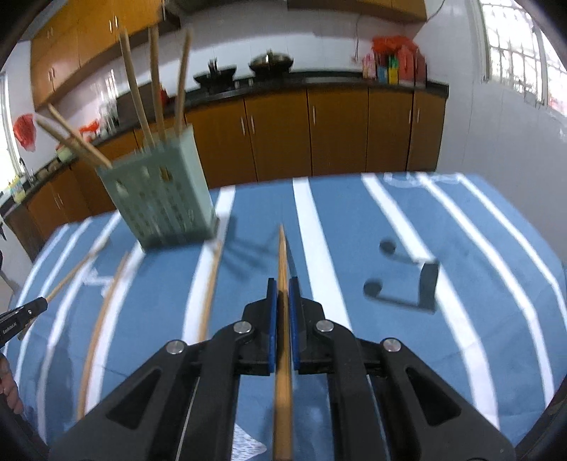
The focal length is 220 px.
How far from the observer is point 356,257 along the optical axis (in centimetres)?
24.5

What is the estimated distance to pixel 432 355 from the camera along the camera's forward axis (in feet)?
0.460

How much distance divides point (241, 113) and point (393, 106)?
104.9cm

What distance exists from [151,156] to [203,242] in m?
0.139

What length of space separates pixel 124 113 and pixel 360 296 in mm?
2216

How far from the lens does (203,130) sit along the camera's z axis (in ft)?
3.940

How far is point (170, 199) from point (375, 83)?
156.1 centimetres

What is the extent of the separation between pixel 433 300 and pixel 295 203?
9.61 inches

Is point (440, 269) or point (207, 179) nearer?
point (440, 269)

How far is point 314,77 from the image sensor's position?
148.6 cm

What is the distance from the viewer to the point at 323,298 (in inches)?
8.24

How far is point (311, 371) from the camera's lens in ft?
0.219

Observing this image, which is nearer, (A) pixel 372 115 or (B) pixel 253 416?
(B) pixel 253 416

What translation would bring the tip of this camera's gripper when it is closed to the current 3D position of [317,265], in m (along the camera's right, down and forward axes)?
(0.038, 0.002, 0.114)

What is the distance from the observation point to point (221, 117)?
1.167 m

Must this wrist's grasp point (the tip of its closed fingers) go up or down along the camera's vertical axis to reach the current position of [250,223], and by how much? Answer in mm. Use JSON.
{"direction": "up", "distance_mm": 49}

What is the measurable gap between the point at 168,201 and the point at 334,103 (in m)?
1.312

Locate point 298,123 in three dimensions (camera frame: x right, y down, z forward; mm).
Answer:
(100, -682, 1264)

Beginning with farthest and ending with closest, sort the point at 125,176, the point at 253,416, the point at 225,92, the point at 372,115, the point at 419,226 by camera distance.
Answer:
the point at 372,115 > the point at 225,92 > the point at 419,226 > the point at 125,176 > the point at 253,416

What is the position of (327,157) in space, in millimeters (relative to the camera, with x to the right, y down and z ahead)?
(310, -513, 1442)

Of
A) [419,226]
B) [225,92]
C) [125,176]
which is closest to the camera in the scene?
[125,176]

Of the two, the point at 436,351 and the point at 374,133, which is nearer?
the point at 436,351

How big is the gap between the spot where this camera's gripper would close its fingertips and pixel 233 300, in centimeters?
10.8

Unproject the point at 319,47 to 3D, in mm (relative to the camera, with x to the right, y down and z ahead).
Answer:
(307, -1555, 1333)

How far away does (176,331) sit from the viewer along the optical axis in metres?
0.188

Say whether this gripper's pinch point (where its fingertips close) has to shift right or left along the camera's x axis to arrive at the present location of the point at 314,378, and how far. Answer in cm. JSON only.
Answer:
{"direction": "right", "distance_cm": 2.5}

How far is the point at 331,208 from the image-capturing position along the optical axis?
32.5 cm
